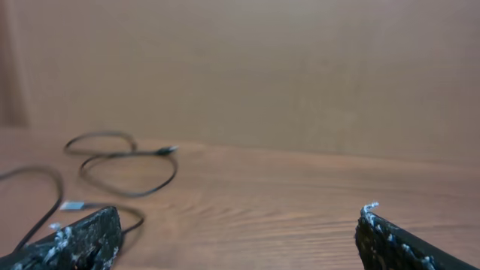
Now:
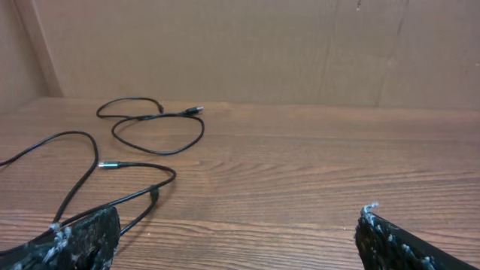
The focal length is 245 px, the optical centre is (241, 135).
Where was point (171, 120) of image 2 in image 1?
[143, 159]
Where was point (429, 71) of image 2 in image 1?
[384, 124]
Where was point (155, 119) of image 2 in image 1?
[127, 157]
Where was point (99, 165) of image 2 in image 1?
[62, 206]
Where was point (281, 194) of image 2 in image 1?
[248, 241]
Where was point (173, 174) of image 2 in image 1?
[141, 218]
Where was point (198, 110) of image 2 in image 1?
[173, 150]
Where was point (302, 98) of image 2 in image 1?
[273, 142]
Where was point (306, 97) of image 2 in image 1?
[277, 142]
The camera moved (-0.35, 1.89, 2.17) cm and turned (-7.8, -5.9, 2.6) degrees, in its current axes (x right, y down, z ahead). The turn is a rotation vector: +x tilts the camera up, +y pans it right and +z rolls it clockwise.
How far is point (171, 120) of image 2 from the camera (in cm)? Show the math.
Same point in image 1: (143, 159)
Lens distortion: small
With the camera's turn undone = (143, 159) rotated by (7.8, 5.9, -2.6) degrees = (172, 129)
Disparity in y = 129 - 120 = 9 px, too small to triangulate
Depth by eye ≈ 53.3 cm
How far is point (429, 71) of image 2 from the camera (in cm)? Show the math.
Same point in image 1: (384, 124)
Lens distortion: small
With the camera's turn undone = (384, 124) rotated by (7.8, 5.9, -2.6) degrees = (422, 80)
Disparity in y = 80 - 71 = 9 px, too small to triangulate
Depth by eye ≈ 56.5 cm
